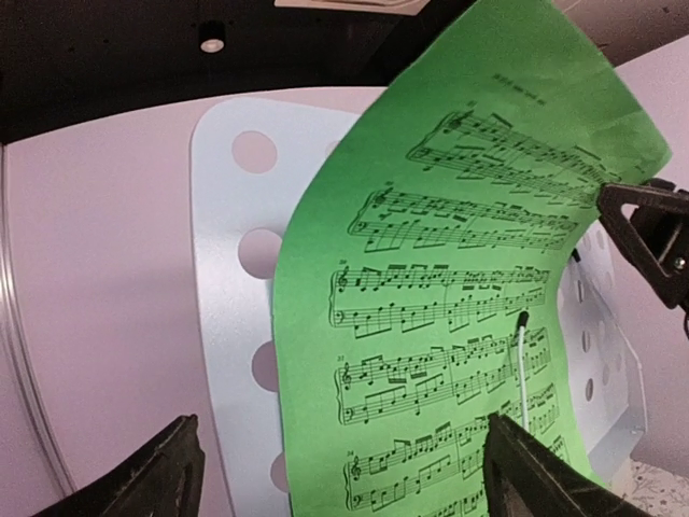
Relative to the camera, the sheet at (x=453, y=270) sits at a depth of 173 millimeters.
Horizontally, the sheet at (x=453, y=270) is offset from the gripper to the right.
